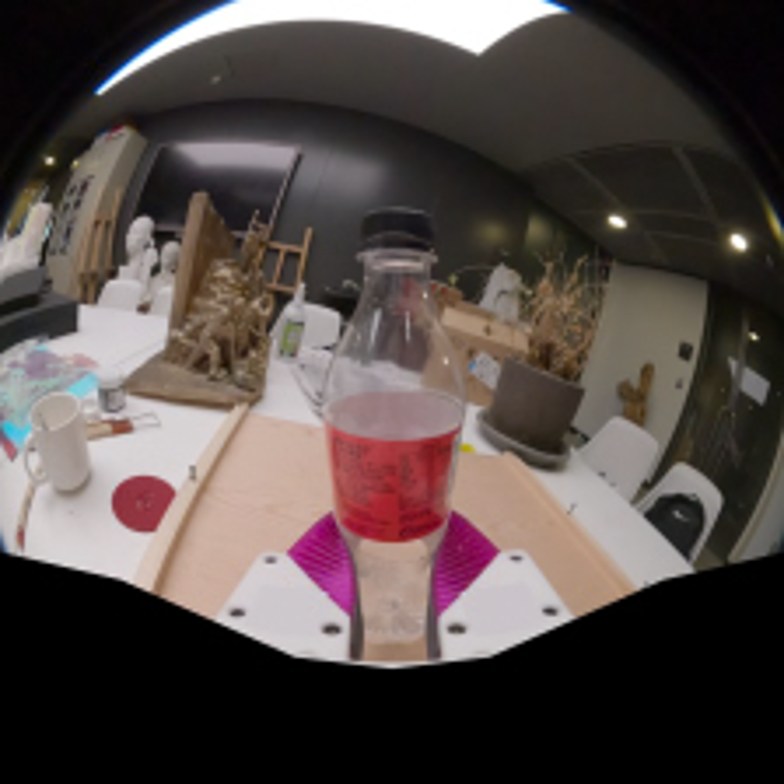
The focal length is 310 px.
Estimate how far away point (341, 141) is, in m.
1.948
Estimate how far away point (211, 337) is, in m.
0.488
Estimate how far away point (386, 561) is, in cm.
10.6
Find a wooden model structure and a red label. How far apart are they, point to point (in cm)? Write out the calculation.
Wooden model structure: at (215, 351), depth ≈ 48.4 cm
Red label: at (386, 491), depth ≈ 9.4 cm
Offset across the image ≈ 33.8 cm
Depth offset = 48.4 − 9.4 = 39.0 cm
Distance = √(offset across the image² + depth offset²) = √(33.8² + 39.0²) = 51.6 cm
